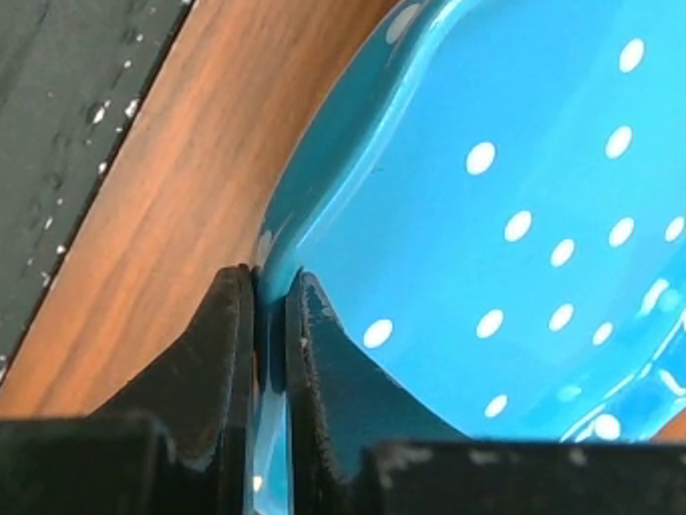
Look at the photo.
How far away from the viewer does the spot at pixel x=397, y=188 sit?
I'd estimate 15.7 cm.
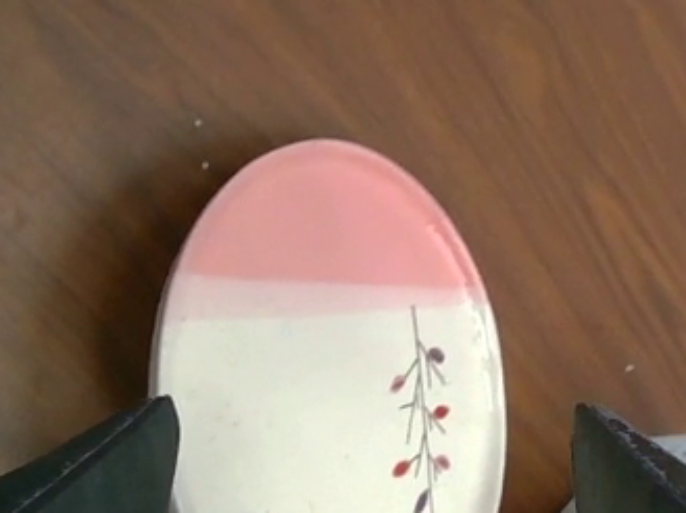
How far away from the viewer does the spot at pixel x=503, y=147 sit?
I'd estimate 42.2 cm.
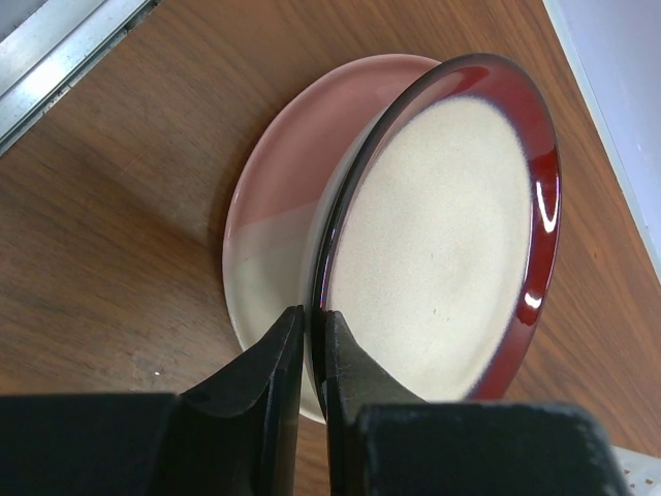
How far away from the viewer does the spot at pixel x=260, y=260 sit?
I'd estimate 19.4 cm.
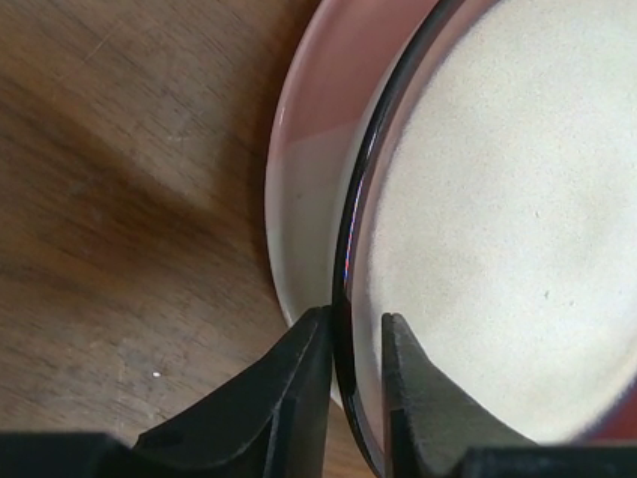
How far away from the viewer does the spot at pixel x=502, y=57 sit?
I'd estimate 17.4 cm.
